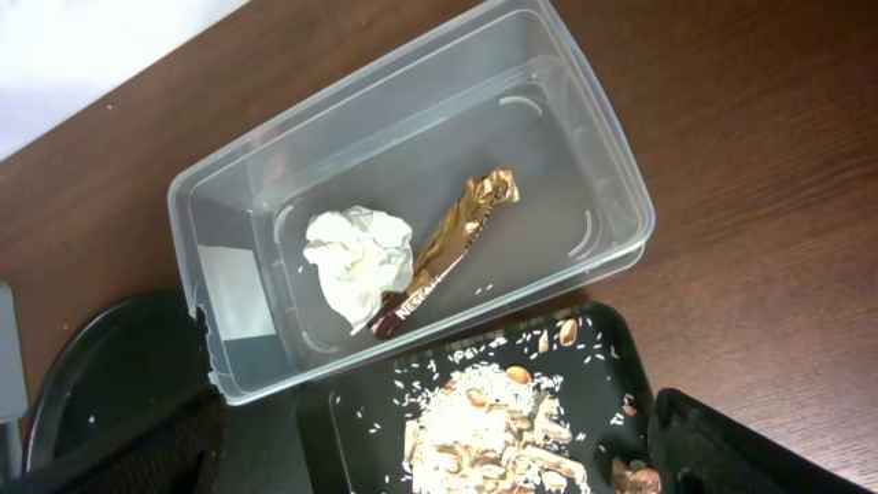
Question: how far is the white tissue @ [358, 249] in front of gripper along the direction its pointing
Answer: 0.249 meters

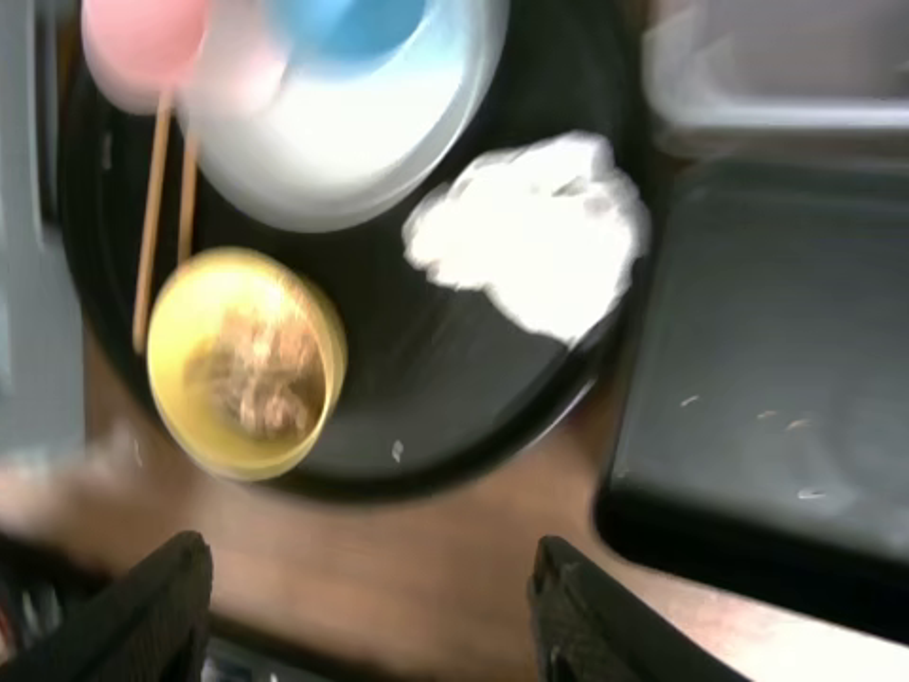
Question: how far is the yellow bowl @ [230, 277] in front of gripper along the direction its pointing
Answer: 0.254 meters

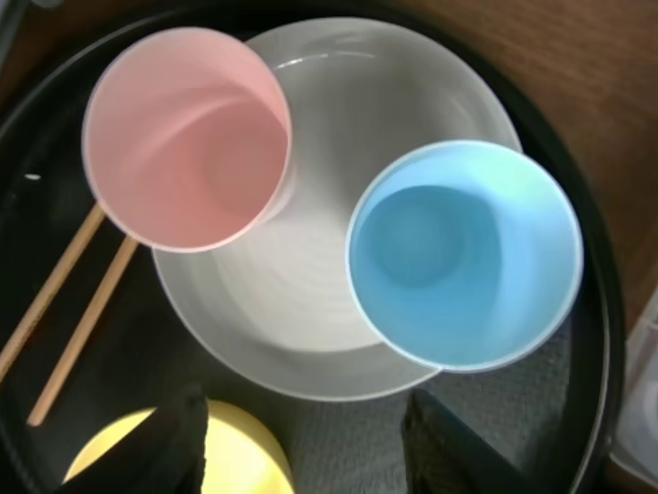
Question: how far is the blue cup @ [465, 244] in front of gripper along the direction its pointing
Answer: 0.134 meters

